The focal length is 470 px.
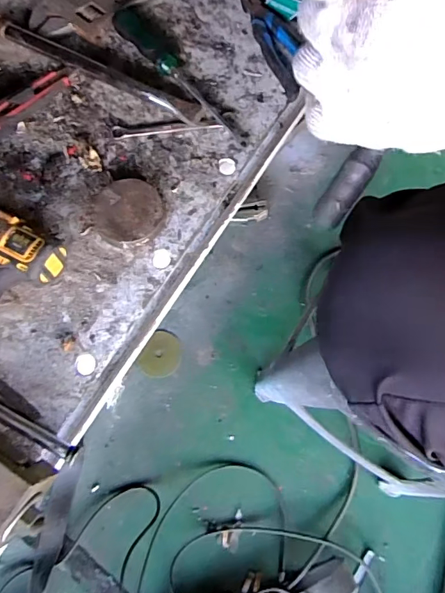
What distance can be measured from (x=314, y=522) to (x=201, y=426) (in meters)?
0.288

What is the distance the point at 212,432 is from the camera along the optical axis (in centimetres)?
102.4

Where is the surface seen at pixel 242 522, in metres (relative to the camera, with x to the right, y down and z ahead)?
(0.040, 0.443, 0.981)

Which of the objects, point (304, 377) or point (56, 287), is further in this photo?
point (304, 377)

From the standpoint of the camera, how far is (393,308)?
0.220 meters

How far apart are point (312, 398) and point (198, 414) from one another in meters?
0.382

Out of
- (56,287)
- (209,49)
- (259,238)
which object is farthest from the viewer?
(259,238)

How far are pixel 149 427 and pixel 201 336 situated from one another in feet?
0.709

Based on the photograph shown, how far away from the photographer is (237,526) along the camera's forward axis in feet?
3.217

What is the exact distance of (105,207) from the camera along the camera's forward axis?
55.3 cm

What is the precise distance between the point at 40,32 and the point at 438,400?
0.663 meters

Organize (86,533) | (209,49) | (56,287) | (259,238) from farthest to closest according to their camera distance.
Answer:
(259,238) → (86,533) → (209,49) → (56,287)

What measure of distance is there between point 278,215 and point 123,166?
1.967 feet

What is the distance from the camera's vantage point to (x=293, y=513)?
981mm

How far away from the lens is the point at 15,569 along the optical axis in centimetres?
97.3

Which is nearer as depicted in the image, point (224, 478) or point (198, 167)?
point (198, 167)

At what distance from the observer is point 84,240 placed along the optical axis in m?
0.567

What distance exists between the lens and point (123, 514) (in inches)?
38.89

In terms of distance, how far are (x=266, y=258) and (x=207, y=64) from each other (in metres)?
0.553

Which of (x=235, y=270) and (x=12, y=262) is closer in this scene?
(x=12, y=262)

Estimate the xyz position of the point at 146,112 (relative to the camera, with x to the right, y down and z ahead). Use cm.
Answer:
(-10.0, -24.5, 60.1)

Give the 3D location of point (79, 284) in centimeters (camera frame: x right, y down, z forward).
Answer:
(-16.8, -1.5, 55.7)

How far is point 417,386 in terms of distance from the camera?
0.222 m
